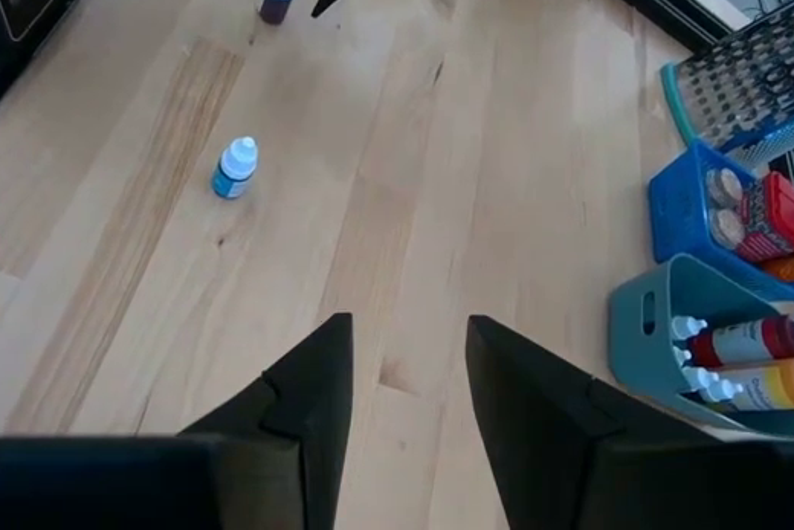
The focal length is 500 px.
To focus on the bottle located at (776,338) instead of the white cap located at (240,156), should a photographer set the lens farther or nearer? farther
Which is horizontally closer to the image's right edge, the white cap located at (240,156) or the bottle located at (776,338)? the bottle
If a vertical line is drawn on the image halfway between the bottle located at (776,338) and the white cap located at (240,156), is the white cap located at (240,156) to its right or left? left
